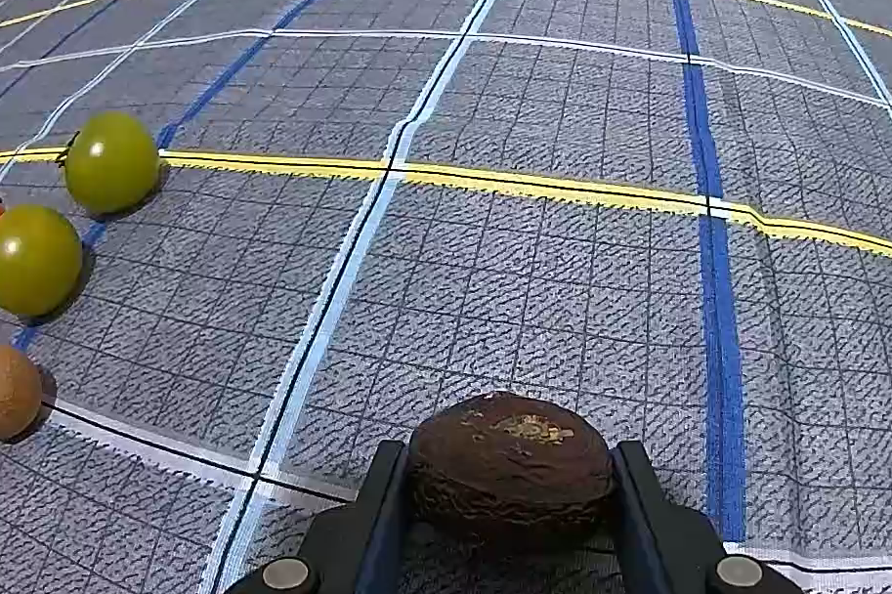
The true width of the wrinkled dark-brown fruit at pixel (509, 472) is 37 mm.
The small tan fruit at pixel (4, 384) appears at a camera distance of 119 mm.
